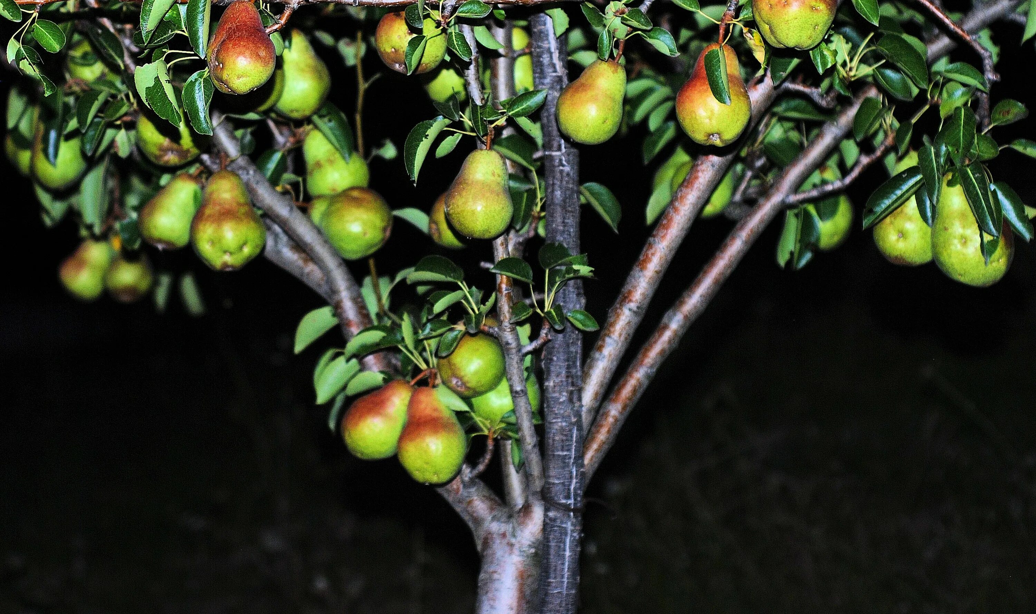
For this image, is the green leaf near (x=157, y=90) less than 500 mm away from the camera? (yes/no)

No.

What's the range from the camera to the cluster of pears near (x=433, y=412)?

1208 mm.

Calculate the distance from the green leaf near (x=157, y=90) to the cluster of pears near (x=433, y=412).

356 mm.

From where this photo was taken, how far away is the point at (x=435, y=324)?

1186 mm.

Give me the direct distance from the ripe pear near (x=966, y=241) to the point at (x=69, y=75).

846 mm.

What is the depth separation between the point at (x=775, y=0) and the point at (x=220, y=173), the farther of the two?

217 mm.

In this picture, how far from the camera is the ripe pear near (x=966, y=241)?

1197 mm.

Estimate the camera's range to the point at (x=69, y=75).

1331 mm.

